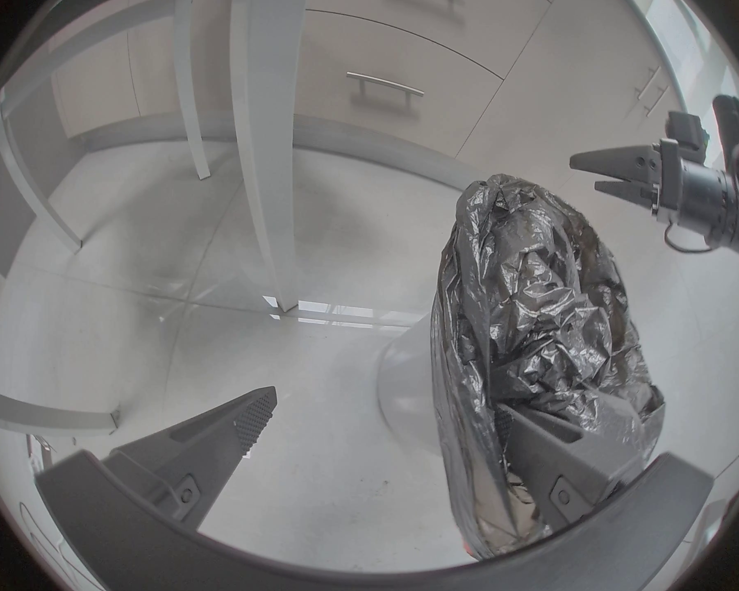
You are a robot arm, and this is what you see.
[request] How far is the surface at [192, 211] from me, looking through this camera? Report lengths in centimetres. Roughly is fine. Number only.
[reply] 32
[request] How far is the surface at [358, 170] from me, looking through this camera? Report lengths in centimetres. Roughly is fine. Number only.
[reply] 50
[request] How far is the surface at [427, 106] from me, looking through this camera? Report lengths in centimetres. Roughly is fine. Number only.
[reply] 35
